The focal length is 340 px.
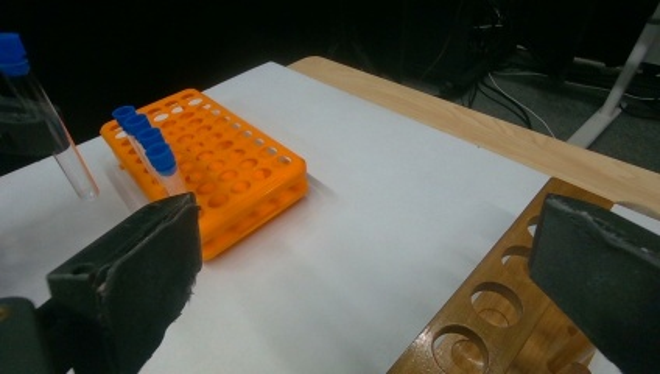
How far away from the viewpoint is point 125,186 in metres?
0.383

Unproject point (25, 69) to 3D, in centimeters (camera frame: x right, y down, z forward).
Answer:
(-17.4, -6.7, 19.3)

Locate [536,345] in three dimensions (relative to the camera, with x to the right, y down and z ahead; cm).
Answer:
(12.8, 9.8, 20.8)

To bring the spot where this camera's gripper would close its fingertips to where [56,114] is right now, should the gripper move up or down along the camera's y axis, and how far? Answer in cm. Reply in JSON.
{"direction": "up", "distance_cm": 5.2}

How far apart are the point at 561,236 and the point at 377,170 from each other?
29.2 cm

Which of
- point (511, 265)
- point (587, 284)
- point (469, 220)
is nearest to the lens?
point (587, 284)

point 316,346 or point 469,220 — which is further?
point 469,220

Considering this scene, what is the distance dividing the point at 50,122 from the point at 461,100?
169.4 centimetres

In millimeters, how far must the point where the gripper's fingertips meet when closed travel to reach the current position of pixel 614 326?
69

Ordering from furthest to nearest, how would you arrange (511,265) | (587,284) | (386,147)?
(386,147) > (511,265) > (587,284)

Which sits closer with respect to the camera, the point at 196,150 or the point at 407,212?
the point at 407,212

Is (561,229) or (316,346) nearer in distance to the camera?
(561,229)

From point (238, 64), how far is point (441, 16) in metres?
0.821

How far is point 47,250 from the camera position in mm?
321

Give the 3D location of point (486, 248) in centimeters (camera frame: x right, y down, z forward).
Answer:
(13.0, 5.1, 28.0)

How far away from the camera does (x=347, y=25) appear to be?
5.017 ft

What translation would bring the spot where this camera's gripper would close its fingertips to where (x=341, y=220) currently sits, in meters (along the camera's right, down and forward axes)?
(0.003, 0.025, 0.205)

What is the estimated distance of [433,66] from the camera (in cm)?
150.0

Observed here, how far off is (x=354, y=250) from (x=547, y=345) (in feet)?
0.485

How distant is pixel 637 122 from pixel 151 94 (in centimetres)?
183.0

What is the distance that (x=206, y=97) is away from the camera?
42.0cm

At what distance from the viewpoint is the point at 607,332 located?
6.3cm

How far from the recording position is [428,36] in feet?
4.650

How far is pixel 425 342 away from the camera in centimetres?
14.9

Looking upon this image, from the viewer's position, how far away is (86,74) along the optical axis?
0.828 metres

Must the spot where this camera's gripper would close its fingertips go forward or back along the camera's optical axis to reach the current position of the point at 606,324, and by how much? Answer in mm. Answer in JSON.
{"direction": "back", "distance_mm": 49}

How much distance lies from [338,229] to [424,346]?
0.553 ft
